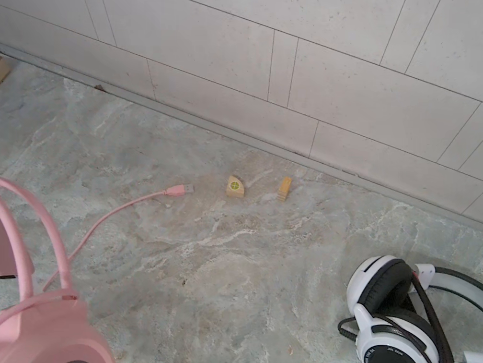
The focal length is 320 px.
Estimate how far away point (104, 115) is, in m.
0.603
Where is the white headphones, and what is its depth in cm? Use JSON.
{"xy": [402, 344], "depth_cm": 37.5}
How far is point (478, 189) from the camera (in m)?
0.565
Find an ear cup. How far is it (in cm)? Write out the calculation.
Position in the image: (383, 294)
Opposite edges: (368, 310), (409, 266)
Size in the image = √((409 − 368)² + (310 − 266)²) = 60 px
Real size ≈ 7.6 cm
Distance from the camera = focal length × real size / size in the image = 320 × 7.6 / 60 = 40.5 cm
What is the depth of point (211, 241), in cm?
50.9
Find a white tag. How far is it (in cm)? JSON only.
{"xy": [479, 362], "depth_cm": 37.4}
